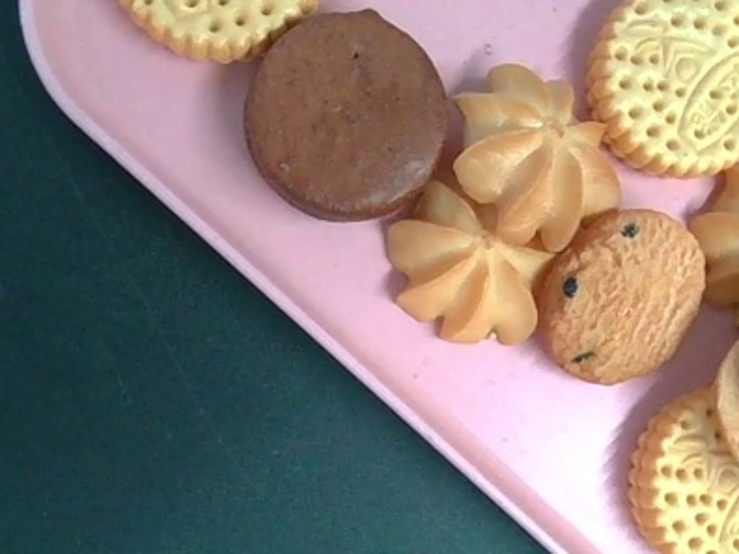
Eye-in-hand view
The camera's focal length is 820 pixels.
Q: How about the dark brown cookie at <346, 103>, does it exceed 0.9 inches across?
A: yes
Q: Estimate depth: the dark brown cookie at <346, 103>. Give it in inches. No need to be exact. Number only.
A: 7
